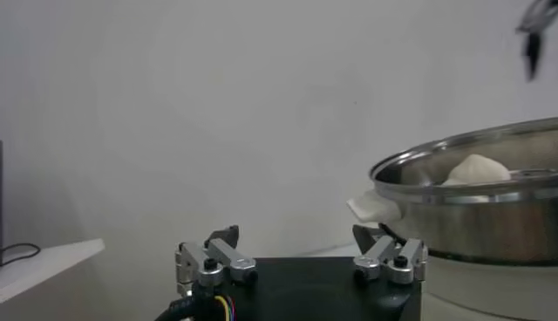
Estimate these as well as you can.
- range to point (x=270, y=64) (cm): 65.5
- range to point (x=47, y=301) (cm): 75.8
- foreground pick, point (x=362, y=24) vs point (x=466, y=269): point (x=466, y=269)
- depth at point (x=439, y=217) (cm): 26.5
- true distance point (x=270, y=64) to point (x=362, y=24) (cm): 22.2
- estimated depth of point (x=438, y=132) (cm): 66.5
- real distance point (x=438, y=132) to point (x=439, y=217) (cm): 47.2
